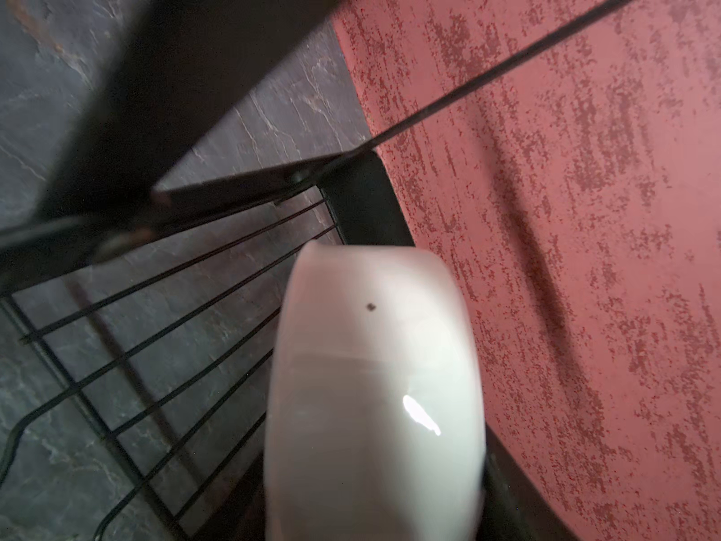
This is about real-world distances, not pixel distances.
Straight-line distance, the spot at (555, 291) to the spot at (464, 149): 170 mm.
Straight-line distance, the spot at (152, 311) to the spot at (452, 57): 322 mm.
Straight-line distance, the spot at (656, 459) to the spot at (674, 53): 365 mm.
The estimated depth of the spot at (152, 311) from the camera is 136 mm.
Of the spot at (452, 57) and the spot at (674, 53), the one nearer the lens is the spot at (674, 53).
